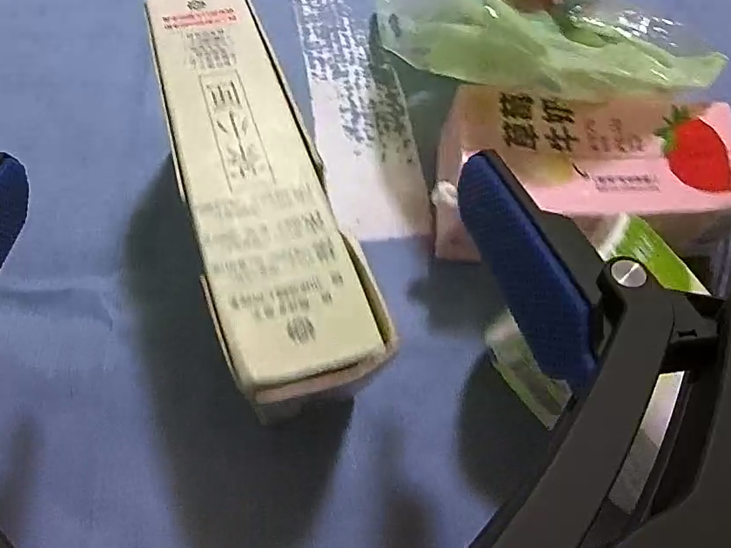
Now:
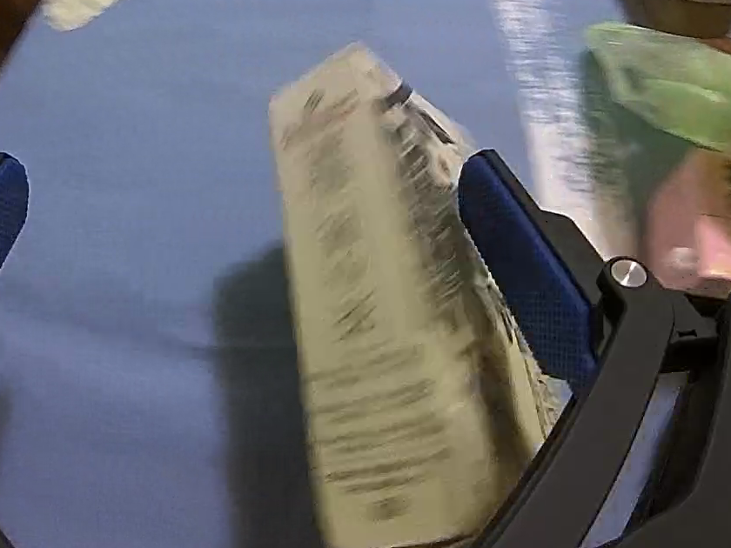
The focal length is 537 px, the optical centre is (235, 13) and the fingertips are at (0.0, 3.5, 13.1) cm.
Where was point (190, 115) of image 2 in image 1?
[5, 100]
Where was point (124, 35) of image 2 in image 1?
out of view
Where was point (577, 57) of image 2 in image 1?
[368, 15]
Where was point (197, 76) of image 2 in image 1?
[13, 67]
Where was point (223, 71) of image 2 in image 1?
[39, 67]
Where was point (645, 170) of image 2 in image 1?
[434, 115]
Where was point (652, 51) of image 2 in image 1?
out of view
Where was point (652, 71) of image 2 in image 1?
[412, 16]
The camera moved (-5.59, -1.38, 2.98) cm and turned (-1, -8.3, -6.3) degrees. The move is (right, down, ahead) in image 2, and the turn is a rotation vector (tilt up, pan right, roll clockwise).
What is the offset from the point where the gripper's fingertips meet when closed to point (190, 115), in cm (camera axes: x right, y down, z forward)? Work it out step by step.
Same point in image 1: (5, 100)
Lens distortion: too large to triangulate
Estimated depth ≈ 20.7 cm
Right of the camera = (x - centre x) · depth / focal length = (190 - 235) · 20.7 / 537 = -1.7 cm
Down from the camera = (y - centre y) · depth / focal length = (115 - 13) · 20.7 / 537 = 3.9 cm
Offset = (right, down, depth) - fingertips = (-1.7, 3.9, 20.7) - (0.0, 3.5, 13.1) = (-1.7, 0.4, 7.6) cm
Between the fingers? no
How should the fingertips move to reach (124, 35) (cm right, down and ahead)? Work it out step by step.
Same point in image 1: out of view, so can't triangulate
Estimated depth ≈ 24.5 cm
Right of the camera = (x - centre x) · depth / focal length = (124 - 235) · 24.5 / 537 = -5.1 cm
Down from the camera = (y - centre y) · depth / focal length = (35 - 13) · 24.5 / 537 = 1.0 cm
Offset = (right, down, depth) - fingertips = (-5.1, 1.0, 24.5) - (0.0, 3.5, 13.1) = (-5.1, -2.5, 11.4) cm
Between the fingers? no
